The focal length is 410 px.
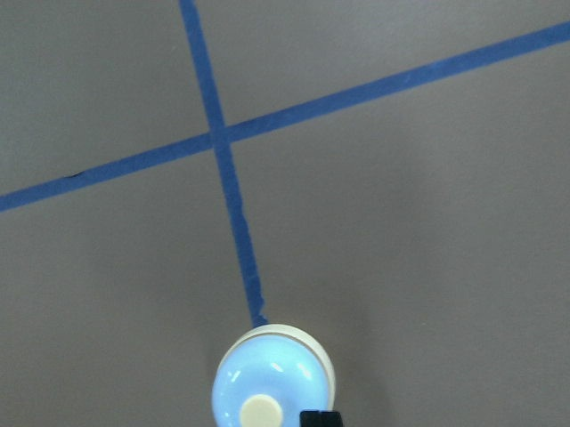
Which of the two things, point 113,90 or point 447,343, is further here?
point 113,90

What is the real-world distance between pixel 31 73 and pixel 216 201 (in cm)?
15.2

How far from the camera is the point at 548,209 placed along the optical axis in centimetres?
21.7

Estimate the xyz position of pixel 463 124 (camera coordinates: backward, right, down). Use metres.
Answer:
(-0.225, 0.098, -0.048)

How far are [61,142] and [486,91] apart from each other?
25.7 cm

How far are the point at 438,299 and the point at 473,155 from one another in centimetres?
8.1

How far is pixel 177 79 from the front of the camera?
25.2 centimetres

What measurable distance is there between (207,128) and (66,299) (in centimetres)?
14.0

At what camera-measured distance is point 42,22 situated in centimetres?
26.8

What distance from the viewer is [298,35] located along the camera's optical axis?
24.0cm

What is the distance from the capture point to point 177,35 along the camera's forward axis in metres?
0.252

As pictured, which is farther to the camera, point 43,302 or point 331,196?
point 43,302

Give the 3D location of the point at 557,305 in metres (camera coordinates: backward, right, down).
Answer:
(-0.215, 0.143, 0.049)

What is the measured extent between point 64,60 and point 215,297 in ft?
0.592

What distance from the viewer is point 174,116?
251 millimetres

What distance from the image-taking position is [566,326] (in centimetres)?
21.4

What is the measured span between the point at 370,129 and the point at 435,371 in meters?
0.138

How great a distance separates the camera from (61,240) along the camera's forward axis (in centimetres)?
26.1

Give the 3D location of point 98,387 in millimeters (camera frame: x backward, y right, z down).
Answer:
(-254, -116, 109)

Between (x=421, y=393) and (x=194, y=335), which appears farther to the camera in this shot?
(x=194, y=335)

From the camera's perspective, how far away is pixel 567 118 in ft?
0.711
